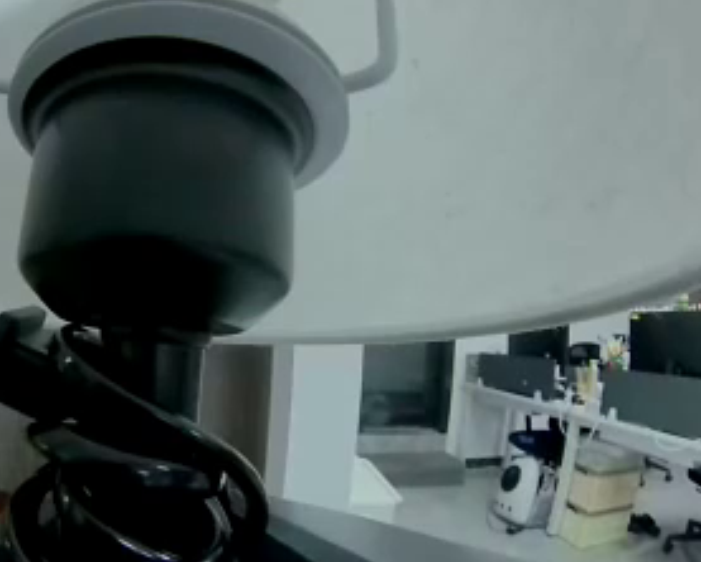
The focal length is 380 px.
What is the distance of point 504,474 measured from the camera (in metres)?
2.524

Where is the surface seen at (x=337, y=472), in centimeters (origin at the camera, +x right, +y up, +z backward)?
(-0.3, -18.0, -35.4)

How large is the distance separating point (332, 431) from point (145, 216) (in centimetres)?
33.3

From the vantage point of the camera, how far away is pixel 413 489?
2.853 meters

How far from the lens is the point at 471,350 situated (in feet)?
10.983

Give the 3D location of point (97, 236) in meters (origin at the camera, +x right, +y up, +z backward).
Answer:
(-0.042, 0.008, -0.056)

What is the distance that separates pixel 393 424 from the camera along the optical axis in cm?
327.5

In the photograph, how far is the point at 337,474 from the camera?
35.3 centimetres

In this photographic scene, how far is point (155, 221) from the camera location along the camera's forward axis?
0.060m

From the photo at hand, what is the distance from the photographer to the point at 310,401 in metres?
0.349

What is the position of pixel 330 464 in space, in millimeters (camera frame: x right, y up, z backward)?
(-10, -172, -352)

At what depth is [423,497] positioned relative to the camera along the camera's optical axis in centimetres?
274.1

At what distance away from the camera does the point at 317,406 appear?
352 millimetres
